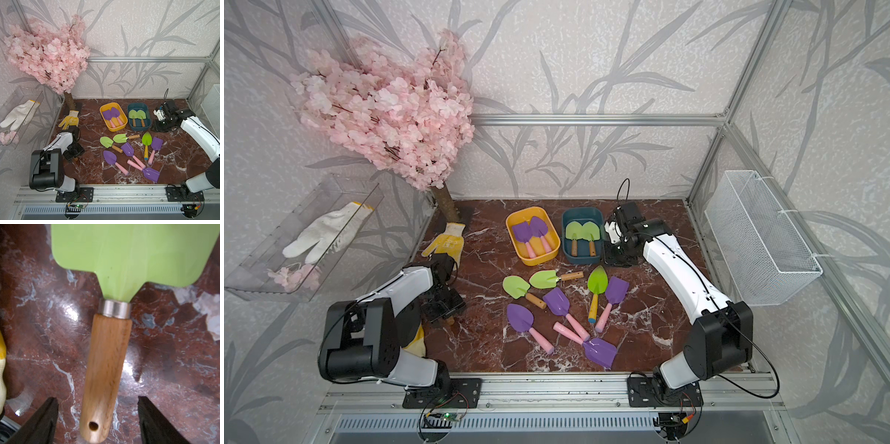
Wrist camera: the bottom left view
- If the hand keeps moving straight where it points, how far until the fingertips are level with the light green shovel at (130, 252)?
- 0.009 meters
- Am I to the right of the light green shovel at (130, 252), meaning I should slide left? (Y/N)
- N
